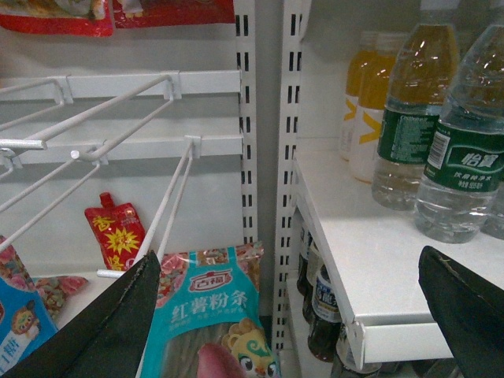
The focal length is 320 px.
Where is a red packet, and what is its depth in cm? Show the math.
Pixel: (131, 13)
Opposite edges: (114, 14), (234, 14)
Apparent size = 234 - 114 = 120 px
Physical size ≈ 14.8 cm
Depth = focal length · physical size / apparent size = 320 · 14.8 / 120 = 39.5 cm
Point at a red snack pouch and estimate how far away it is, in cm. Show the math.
Pixel: (116, 226)
Opposite edges: (97, 238), (139, 221)
Apparent size = √((139 - 97)² + (238 - 221)²) = 45 px
Physical size ≈ 8.1 cm
Depth = focal length · physical size / apparent size = 320 · 8.1 / 45 = 57.6 cm
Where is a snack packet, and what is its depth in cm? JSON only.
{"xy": [205, 326], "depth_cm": 46.0}
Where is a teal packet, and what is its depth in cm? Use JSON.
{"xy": [27, 326], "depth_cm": 35.4}
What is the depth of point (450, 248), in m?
0.312
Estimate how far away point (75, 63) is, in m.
0.431
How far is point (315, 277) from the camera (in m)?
0.502
